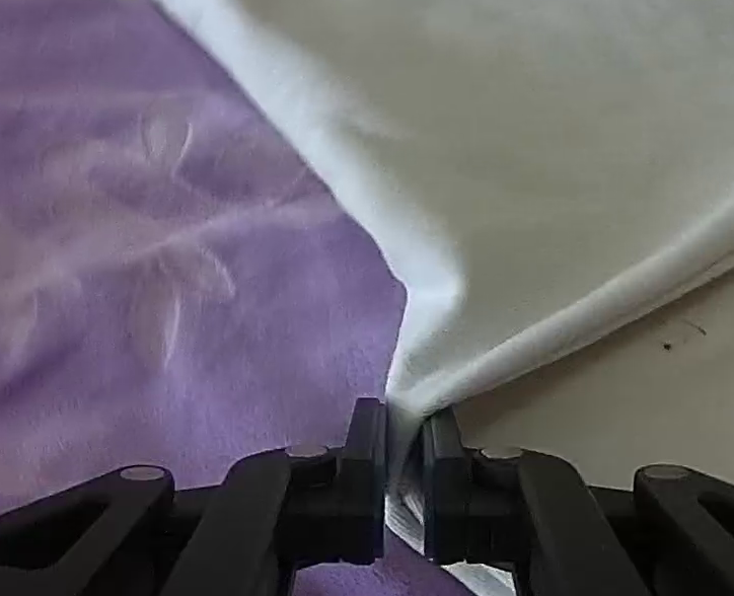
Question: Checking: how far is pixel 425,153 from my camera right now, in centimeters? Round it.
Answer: Pixel 425,153 sits about 19 centimeters away.

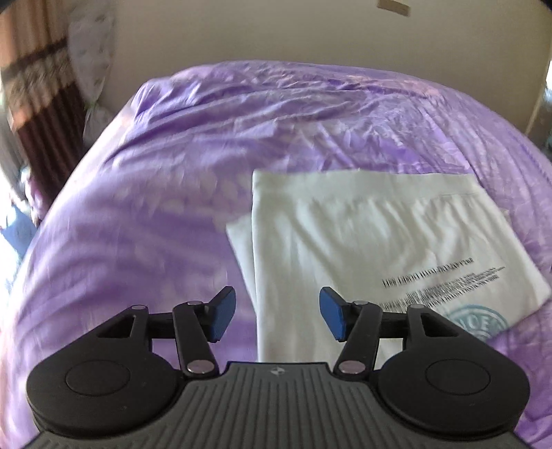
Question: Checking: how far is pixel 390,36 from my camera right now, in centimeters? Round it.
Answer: Pixel 390,36 sits about 126 centimeters away.

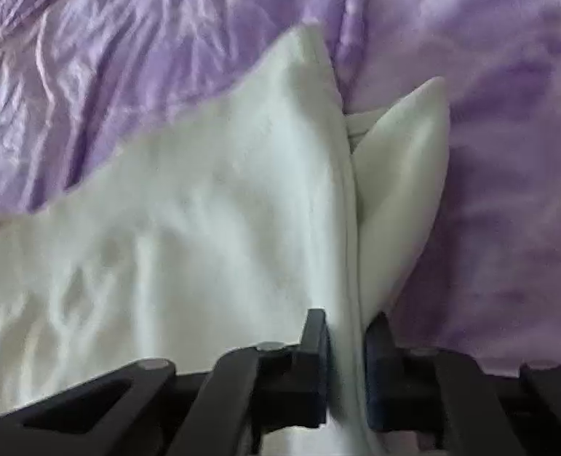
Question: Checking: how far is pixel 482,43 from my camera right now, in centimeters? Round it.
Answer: Pixel 482,43 sits about 23 centimeters away.

